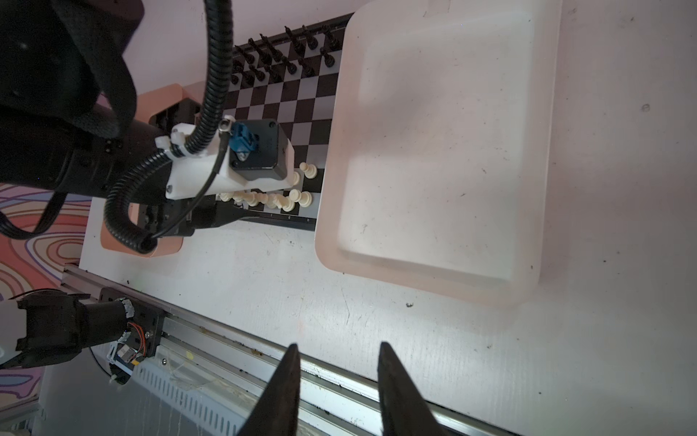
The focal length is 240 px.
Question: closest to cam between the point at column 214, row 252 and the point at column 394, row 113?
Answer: The point at column 394, row 113

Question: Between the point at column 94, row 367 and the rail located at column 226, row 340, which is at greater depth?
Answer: The point at column 94, row 367

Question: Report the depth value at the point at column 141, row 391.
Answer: 15.7 inches

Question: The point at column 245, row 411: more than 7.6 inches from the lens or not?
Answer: Yes

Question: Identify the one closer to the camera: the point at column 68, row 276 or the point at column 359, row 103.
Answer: The point at column 359, row 103

